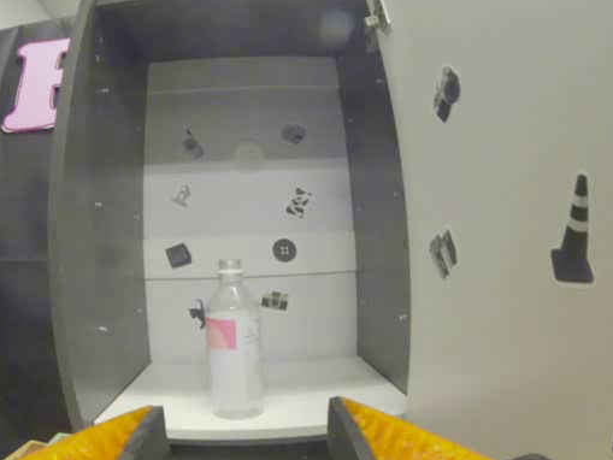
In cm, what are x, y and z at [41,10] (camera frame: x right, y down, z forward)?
(-181.6, -179.4, 181.1)

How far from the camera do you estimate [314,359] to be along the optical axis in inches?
25.59

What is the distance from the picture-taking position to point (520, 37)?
182 millimetres

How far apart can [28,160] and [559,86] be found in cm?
100.5

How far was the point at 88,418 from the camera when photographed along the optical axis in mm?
336

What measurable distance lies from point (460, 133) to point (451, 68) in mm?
62

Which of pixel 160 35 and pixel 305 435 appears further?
pixel 160 35

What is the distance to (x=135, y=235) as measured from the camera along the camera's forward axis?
1.943 feet

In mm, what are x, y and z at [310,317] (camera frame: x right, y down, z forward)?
(9, 176, 667)

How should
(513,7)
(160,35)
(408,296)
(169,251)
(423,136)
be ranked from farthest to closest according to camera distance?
1. (169,251)
2. (160,35)
3. (408,296)
4. (423,136)
5. (513,7)

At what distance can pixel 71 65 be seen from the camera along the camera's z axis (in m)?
0.34

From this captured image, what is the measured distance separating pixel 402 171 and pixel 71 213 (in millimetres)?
378

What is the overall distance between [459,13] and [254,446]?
1.782 ft

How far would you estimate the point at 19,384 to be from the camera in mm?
666

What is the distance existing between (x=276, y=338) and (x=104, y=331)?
0.31m

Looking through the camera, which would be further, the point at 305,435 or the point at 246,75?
the point at 246,75

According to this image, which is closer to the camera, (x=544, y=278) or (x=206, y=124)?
(x=544, y=278)

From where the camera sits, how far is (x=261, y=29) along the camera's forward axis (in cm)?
55.5

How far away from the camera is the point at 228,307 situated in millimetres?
404

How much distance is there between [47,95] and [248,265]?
75.3 cm

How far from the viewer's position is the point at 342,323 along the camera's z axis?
2.208 feet

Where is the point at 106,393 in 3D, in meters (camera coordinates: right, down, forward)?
(-0.245, 0.243, 0.401)

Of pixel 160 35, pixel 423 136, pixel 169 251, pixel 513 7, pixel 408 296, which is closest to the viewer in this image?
pixel 513 7
